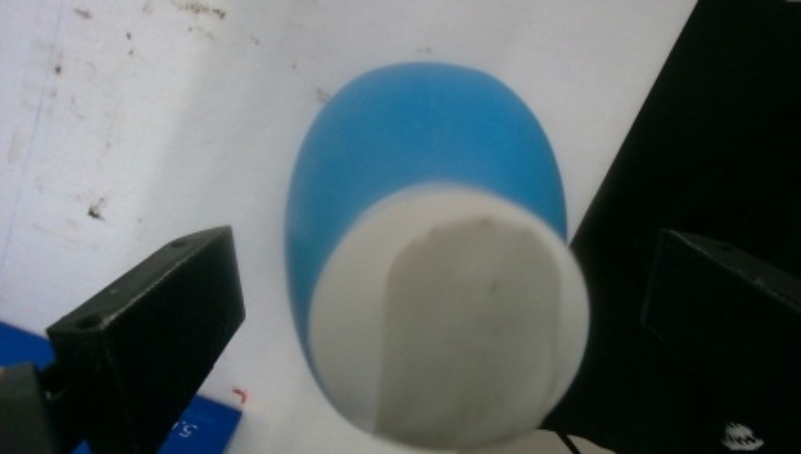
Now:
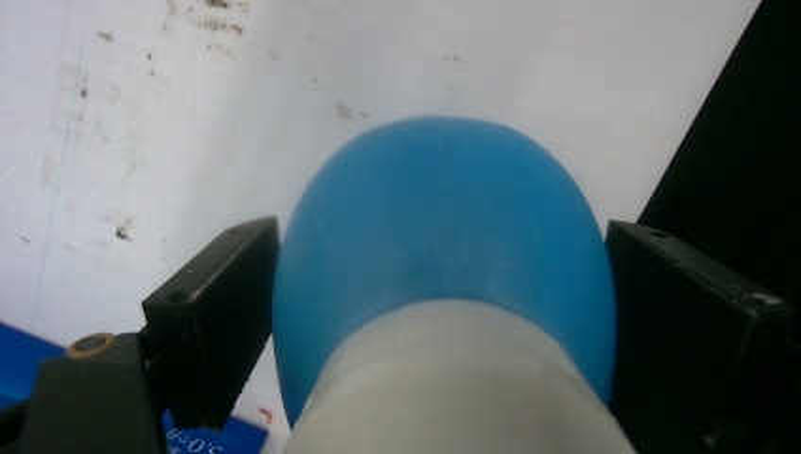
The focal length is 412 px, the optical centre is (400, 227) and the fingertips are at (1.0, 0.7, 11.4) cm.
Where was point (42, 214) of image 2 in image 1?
[8, 192]
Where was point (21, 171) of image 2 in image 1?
out of view
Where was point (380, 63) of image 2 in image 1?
[358, 51]
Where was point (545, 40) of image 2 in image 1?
[509, 36]
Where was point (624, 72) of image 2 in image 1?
[579, 68]
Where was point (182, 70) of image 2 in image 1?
[162, 51]
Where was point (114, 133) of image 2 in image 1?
[89, 110]
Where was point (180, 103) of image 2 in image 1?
[159, 83]
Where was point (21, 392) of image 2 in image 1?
out of view
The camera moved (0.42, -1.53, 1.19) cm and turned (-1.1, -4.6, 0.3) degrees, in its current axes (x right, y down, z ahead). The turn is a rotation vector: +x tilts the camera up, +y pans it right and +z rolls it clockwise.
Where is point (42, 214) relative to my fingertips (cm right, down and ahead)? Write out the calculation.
Match in image 1: (8, 192)
Lens distortion: small
Without the rotation = (8, 192) rotated by (1.1, 4.6, -0.3) degrees = (66, 189)
Shift in y = 189 - 214 = -25 px
Pixels from centre = 189 - 227 = -38 px
Depth = (focal length × move down - pixels from centre × move ahead) / shift = (412 × (-1.53) - (-38) × 1.19) / (-25) = (-630.36 - (-45.22)) / (-25) = -585.14 / (-25) = 23.4 cm
Right of the camera ≈ -20.6 cm
Down from the camera ≈ -0.7 cm
From the fingertips = (right, down, depth) - fingertips = (-20.6, -0.7, 23.4) - (1.0, 0.7, 11.4) = (-21.6, -1.4, 12.0) cm
Would the fingertips close on that exact spot? no
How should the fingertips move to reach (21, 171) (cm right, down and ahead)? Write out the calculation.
Match in image 1: out of view, so can't triangulate
Estimated depth ≈ 22.4 cm
Right of the camera ≈ -20.9 cm
Down from the camera ≈ -3.1 cm
From the fingertips = (right, down, depth) - fingertips = (-20.9, -3.1, 22.4) - (1.0, 0.7, 11.4) = (-21.9, -3.8, 11.0) cm
Would the fingertips close on that exact spot? no
